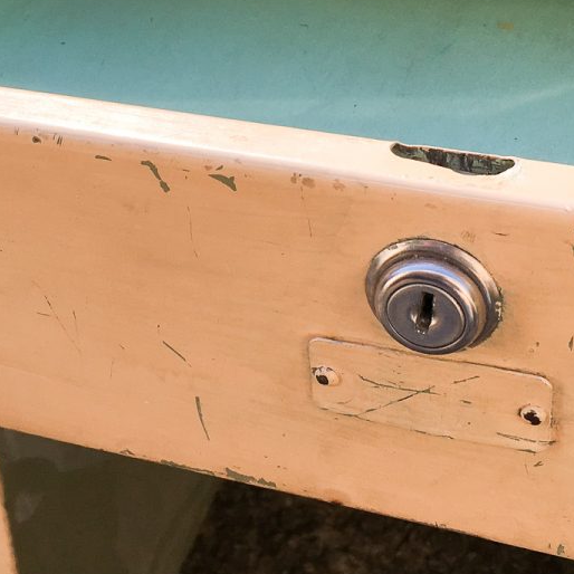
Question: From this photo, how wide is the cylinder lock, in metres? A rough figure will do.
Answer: 0.03

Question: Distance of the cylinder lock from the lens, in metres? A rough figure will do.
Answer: 0.47

